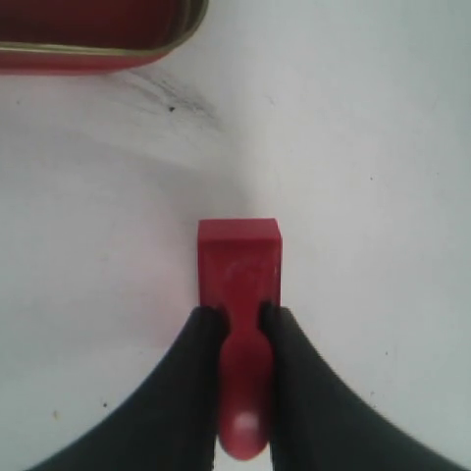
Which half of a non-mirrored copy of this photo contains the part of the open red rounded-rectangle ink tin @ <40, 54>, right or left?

left

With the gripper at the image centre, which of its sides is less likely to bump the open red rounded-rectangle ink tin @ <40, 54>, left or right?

right

